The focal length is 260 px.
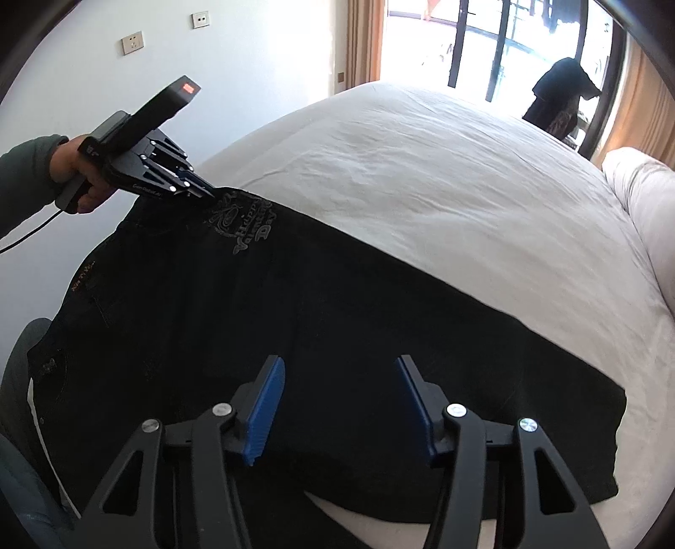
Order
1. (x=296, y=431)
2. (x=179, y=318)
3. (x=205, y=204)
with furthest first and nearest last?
(x=205, y=204), (x=179, y=318), (x=296, y=431)

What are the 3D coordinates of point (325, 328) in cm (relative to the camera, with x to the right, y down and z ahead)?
(-1.1, 3.2, 22.4)

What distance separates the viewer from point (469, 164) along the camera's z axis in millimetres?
403

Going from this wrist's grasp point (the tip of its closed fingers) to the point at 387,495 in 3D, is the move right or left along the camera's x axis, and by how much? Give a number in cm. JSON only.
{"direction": "right", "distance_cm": 3.6}

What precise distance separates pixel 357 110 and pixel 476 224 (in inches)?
17.26

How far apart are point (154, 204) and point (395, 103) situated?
666 millimetres

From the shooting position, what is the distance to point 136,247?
0.800 feet

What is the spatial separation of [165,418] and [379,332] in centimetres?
20.9

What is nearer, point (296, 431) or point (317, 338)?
point (296, 431)

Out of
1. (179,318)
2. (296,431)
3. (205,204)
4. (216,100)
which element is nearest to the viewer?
(296,431)

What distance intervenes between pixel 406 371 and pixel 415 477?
0.120 meters

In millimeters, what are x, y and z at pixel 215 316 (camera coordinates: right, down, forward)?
(-113, 23, 220)

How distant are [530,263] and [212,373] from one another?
0.388 meters

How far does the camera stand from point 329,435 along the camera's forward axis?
0.548ft

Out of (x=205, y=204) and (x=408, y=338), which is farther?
(x=205, y=204)

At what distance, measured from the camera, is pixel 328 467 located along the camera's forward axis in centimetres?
15.6

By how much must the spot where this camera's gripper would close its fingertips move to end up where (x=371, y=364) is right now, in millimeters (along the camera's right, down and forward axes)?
(27, 24, 79)

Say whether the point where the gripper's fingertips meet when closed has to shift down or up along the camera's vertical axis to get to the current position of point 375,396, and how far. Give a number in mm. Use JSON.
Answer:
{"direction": "down", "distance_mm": 46}

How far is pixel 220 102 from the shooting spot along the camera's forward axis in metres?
0.929

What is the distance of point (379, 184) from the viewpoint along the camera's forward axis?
1.128 ft

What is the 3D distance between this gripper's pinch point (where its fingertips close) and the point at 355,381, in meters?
0.079

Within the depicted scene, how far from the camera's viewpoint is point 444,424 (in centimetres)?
7.2

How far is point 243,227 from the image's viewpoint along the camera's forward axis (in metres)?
0.271

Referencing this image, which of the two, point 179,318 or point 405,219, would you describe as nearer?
point 179,318

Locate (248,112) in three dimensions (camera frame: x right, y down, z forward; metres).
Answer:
(-0.497, -0.991, 1.117)

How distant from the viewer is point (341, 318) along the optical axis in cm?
23.0
